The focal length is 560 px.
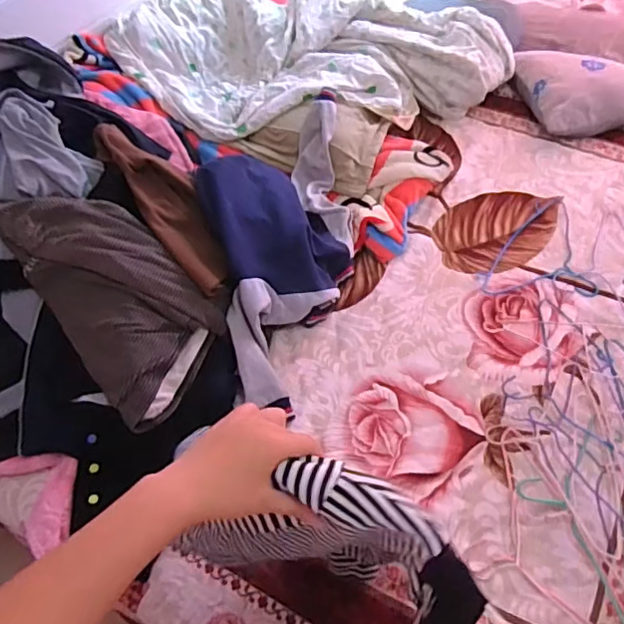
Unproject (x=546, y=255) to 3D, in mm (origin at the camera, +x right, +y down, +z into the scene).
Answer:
(569, -137, 1317)

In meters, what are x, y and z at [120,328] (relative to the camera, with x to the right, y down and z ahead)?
(-0.361, 0.030, 1.072)

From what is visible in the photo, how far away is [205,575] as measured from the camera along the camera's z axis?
955 millimetres

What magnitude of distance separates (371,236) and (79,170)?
0.648 meters

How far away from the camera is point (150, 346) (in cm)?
108.7

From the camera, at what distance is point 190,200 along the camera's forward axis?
1.175 metres

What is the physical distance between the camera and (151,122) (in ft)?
4.615

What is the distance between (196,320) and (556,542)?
30.12 inches

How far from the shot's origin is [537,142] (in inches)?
61.66

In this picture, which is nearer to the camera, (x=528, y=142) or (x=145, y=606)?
(x=145, y=606)

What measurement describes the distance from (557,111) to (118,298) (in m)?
1.316

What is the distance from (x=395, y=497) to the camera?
1.489ft

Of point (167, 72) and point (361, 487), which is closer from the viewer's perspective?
point (361, 487)

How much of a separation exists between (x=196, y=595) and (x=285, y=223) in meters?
0.715

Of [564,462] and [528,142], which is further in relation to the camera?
[528,142]

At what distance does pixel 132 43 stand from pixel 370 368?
1168 millimetres

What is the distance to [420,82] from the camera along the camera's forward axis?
1560 millimetres

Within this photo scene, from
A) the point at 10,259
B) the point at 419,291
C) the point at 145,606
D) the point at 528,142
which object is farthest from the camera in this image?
the point at 528,142

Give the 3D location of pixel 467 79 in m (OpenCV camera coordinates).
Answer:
(0.446, -0.670, 1.556)

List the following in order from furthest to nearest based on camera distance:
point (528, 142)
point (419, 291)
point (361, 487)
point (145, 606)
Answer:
point (528, 142) > point (419, 291) > point (145, 606) > point (361, 487)

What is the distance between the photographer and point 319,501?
46.2 cm

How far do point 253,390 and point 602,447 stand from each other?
66.9 centimetres

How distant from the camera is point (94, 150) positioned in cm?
124.0
